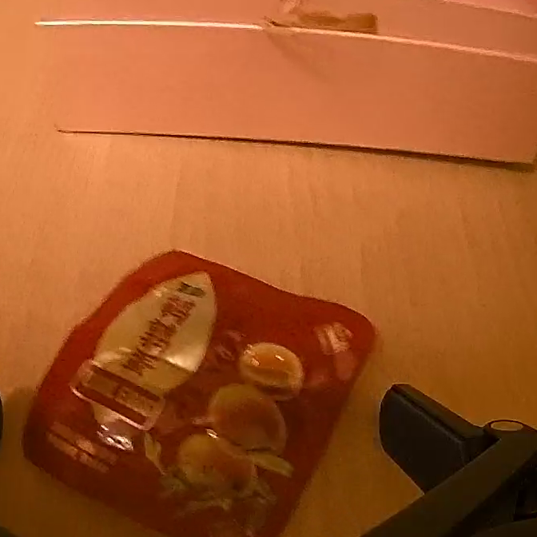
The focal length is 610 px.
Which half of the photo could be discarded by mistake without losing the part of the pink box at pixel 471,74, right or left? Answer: Left
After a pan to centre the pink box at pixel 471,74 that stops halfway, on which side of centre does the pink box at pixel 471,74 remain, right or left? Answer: Right
